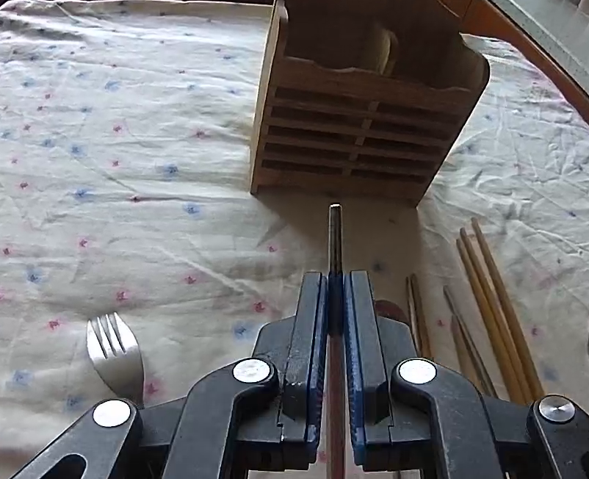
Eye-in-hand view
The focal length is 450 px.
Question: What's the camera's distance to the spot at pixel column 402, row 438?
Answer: 2.7 inches.

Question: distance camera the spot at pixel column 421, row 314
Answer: 11.8 inches.

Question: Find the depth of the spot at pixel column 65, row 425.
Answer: 8.2 inches.

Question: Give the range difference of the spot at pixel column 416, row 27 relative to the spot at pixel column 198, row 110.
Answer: -3.3 inches.

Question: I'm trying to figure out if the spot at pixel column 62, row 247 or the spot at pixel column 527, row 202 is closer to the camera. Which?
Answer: The spot at pixel column 62, row 247.

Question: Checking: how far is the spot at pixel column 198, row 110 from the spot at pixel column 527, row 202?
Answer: 12.8 inches.

